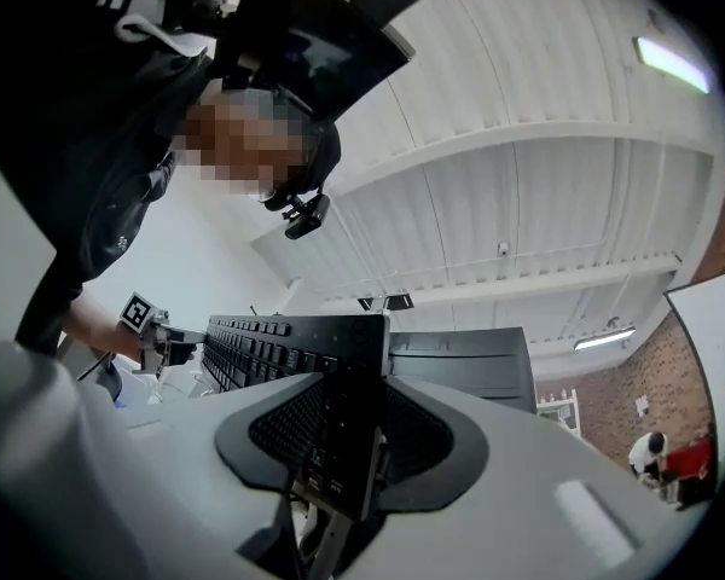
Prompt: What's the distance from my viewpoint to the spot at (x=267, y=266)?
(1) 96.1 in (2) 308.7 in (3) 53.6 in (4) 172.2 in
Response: (1) 96.1 in

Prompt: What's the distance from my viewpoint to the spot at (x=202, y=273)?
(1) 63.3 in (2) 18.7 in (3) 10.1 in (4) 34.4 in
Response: (1) 63.3 in

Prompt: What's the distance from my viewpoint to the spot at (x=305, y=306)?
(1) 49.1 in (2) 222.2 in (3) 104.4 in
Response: (3) 104.4 in

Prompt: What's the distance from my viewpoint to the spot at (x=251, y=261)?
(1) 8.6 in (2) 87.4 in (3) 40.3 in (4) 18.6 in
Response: (2) 87.4 in

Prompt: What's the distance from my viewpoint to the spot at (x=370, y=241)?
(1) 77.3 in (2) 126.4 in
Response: (1) 77.3 in

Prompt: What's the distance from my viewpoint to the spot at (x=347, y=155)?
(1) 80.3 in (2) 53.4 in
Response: (2) 53.4 in

